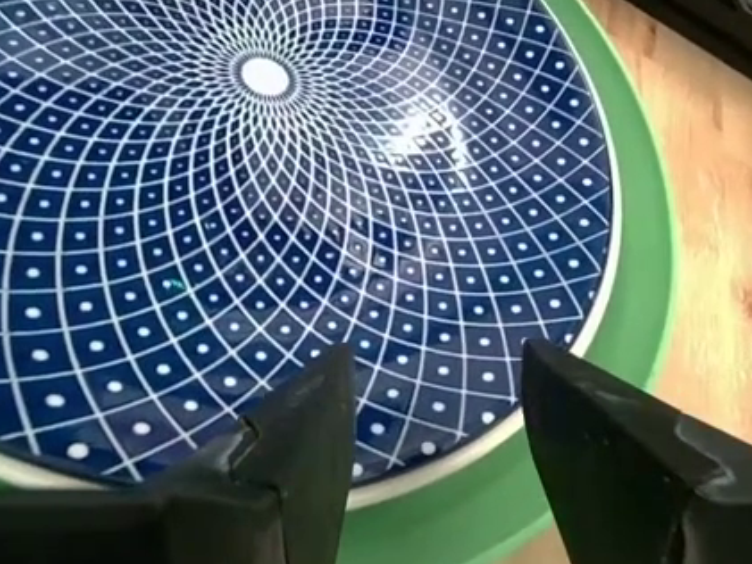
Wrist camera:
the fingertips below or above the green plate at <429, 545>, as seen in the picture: Above.
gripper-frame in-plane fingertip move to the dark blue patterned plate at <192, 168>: Left: 5.8cm, up: 3.1cm.
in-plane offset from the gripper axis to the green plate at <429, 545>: Left: 0.0cm, down: 3.6cm.
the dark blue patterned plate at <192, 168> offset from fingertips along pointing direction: 5.1cm.
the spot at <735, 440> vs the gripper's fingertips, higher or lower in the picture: Lower.
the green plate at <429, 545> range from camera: 11.7cm.
